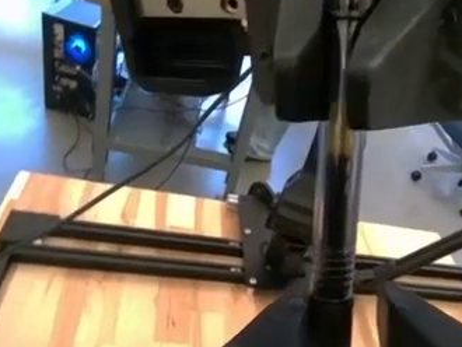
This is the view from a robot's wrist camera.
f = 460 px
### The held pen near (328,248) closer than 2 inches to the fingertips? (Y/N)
Y

